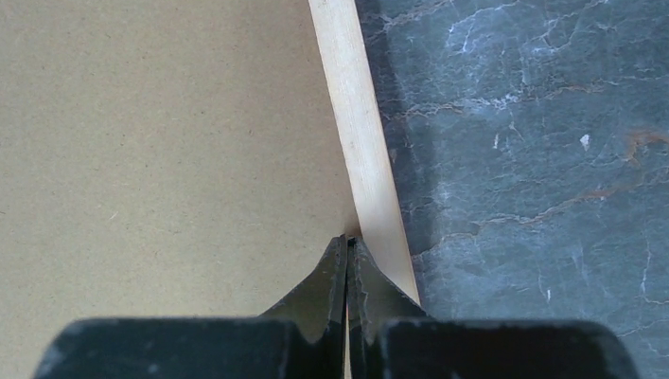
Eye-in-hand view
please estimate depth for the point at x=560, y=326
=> 3.2 cm
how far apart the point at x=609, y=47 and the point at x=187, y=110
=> 16.2 cm
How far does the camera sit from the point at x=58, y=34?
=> 17.0 cm
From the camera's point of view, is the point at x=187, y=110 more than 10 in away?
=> no
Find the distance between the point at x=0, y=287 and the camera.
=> 18.7 cm
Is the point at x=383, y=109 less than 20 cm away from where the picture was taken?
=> yes
